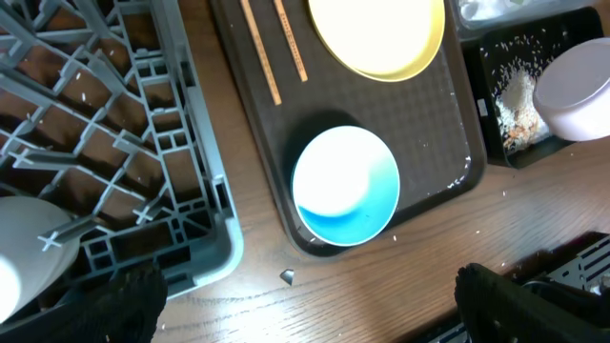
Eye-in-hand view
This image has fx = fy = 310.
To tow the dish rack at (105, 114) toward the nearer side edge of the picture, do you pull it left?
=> yes
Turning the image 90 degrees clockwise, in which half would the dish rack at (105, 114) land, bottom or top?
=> top
